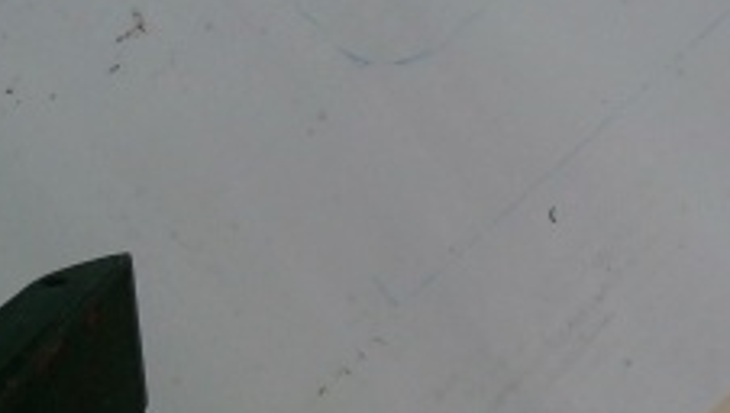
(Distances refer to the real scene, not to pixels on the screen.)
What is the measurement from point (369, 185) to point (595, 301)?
10.8 centimetres

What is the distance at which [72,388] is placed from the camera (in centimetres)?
7.7

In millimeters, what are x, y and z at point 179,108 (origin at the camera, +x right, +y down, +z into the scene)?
(-76, -40, 291)

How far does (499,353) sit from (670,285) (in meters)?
0.08

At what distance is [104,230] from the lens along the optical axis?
0.924ft

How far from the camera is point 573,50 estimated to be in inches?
12.22

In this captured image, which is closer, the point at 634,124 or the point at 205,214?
the point at 205,214

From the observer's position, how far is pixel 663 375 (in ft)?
0.96

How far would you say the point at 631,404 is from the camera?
0.948 ft

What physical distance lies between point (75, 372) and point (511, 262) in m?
0.23

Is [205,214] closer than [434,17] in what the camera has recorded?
Yes

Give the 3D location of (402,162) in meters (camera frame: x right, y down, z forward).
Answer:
(0.016, -0.018, 0.296)

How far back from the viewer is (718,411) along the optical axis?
30.3cm

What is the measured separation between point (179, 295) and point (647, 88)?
220mm

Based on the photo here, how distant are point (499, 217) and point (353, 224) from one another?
6.1 centimetres

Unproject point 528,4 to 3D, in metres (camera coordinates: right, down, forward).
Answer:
(0.072, -0.088, 0.311)

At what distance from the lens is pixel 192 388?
10.86 inches

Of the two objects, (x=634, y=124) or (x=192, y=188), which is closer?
(x=192, y=188)

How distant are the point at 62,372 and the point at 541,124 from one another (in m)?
0.26

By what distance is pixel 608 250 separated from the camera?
0.30 m

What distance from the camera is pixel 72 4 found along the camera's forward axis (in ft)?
0.96
